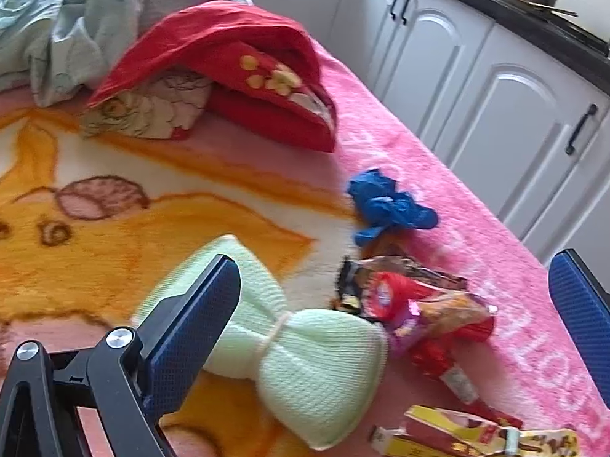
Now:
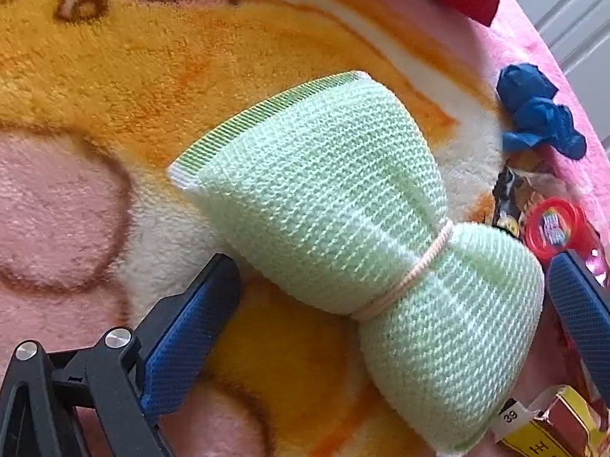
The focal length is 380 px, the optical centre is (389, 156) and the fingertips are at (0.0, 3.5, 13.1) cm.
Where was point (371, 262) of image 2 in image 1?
[239, 344]
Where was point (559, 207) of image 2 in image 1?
[386, 279]
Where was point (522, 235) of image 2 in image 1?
[362, 305]
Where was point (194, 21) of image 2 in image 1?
[125, 228]
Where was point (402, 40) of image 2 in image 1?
[266, 192]
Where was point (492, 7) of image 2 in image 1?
[326, 138]
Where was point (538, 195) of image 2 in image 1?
[374, 274]
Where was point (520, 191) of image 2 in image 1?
[360, 275]
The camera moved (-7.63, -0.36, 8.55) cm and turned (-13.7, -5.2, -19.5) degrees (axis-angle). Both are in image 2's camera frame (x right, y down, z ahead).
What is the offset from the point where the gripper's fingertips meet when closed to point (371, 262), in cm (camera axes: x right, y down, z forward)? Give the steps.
Same point in image 1: (239, 344)
Lens distortion: too large to triangulate
Estimated depth ~ 10.1 cm
Right of the camera = (x - centre x) * depth / focal length = (371 - 389) * 10.1 / 380 = -0.5 cm
Down from the camera = (y - centre y) * depth / focal length = (262 - 156) * 10.1 / 380 = 2.8 cm
Offset = (right, down, depth) - fingertips = (-0.5, 2.8, 10.1) - (0.0, 3.5, 13.1) = (-0.5, -0.7, -3.0) cm
Would closing now pinch that exact spot? maybe
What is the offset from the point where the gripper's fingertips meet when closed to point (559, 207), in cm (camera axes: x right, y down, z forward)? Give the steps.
Same point in image 1: (386, 279)
Lens distortion: too large to triangulate
Estimated depth ~ 16.4 cm
Right of the camera ~ 7.9 cm
Down from the camera ~ 2.4 cm
Offset = (right, down, depth) - fingertips = (7.9, 2.4, 16.4) - (0.0, 3.5, 13.1) = (7.9, -1.1, 3.3) cm
Would closing now pinch that exact spot? no
